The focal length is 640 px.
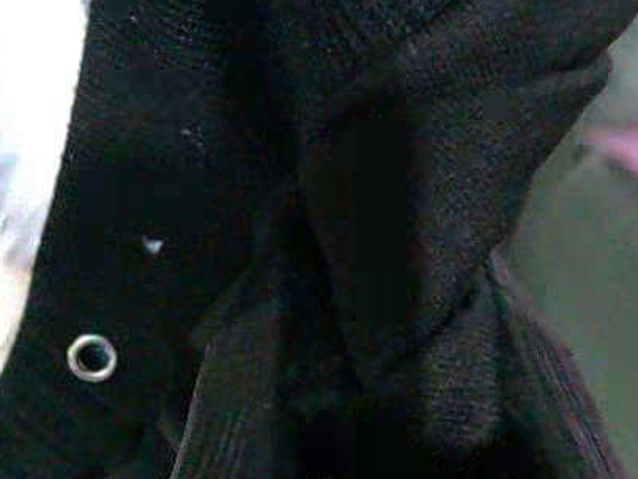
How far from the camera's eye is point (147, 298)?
101 millimetres

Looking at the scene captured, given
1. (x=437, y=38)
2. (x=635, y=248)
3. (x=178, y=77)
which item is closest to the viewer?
(x=437, y=38)

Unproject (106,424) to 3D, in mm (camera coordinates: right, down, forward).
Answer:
(-39, 34, 118)

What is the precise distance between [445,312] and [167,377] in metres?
0.062

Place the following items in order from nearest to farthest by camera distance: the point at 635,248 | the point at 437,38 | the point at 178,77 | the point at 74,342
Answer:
1. the point at 437,38
2. the point at 178,77
3. the point at 74,342
4. the point at 635,248

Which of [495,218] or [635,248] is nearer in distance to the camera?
[495,218]

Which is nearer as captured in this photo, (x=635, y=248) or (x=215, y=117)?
(x=215, y=117)

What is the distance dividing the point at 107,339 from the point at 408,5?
0.076m

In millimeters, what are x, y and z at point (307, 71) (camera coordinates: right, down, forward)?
(-1, -17, 63)

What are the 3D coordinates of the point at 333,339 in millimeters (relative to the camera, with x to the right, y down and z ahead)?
(1, 10, 66)

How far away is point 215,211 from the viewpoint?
9.1cm

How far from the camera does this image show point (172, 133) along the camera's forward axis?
0.282 feet

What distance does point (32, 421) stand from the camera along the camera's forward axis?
12.2 cm

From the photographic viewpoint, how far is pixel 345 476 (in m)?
0.063

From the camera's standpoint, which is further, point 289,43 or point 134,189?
point 134,189

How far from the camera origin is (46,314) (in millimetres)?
106

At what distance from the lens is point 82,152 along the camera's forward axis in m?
0.090

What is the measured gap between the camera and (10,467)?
0.132m

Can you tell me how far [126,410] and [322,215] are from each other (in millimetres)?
69

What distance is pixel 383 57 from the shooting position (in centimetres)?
5.7

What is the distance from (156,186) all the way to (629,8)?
64 mm
